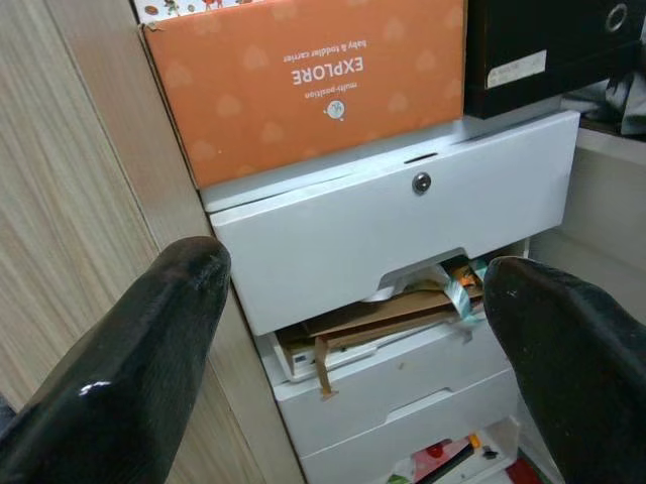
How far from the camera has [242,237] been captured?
1.258ft

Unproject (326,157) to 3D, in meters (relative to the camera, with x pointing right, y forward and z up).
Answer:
(0.000, 0.396, 0.082)

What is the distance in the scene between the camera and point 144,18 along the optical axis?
305 millimetres

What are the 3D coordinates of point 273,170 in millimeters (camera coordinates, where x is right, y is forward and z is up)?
(-50, 387, 68)

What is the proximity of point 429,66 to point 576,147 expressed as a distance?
23.0 centimetres

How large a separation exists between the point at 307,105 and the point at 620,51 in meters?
0.337

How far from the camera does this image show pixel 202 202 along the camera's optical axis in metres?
0.382

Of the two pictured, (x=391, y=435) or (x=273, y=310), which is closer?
(x=273, y=310)

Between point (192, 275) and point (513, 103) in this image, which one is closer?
point (192, 275)

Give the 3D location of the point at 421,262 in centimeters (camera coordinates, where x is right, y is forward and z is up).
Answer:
(10.9, 47.6, -2.3)

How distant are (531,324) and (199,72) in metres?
0.311

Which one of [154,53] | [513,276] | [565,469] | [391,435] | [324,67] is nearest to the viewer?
[565,469]

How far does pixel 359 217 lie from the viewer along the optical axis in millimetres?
418

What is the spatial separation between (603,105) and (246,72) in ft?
1.364

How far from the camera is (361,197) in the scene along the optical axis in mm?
406

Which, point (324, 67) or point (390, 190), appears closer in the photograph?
point (324, 67)

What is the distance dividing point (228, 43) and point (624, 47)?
400 mm

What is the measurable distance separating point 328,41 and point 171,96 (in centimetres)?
13.5

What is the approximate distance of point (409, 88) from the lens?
0.383 m

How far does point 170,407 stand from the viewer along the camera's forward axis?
6.8 cm

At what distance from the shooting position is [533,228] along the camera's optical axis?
51.3cm

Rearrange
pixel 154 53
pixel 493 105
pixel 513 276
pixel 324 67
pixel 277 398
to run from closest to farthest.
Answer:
1. pixel 513 276
2. pixel 154 53
3. pixel 324 67
4. pixel 493 105
5. pixel 277 398

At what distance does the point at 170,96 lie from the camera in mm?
317
